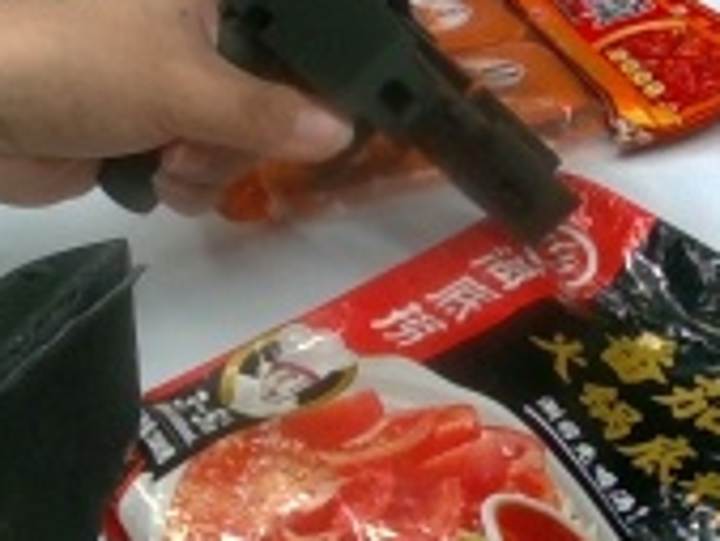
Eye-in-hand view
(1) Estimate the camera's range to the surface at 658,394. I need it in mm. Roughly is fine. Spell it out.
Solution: Two hundred fifty-four millimetres.
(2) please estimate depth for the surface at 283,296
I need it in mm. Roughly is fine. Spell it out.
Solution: Three hundred forty-three millimetres.
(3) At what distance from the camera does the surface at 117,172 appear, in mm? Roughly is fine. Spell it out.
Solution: Three hundred millimetres.
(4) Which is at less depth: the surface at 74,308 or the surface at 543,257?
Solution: The surface at 74,308.
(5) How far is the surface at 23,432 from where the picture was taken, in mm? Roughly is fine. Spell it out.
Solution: Seventy-three millimetres.
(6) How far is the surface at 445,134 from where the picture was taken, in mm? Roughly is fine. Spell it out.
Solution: Two hundred eighty-one millimetres.
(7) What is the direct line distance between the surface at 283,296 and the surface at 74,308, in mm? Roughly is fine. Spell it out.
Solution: Two hundred sixty-one millimetres.
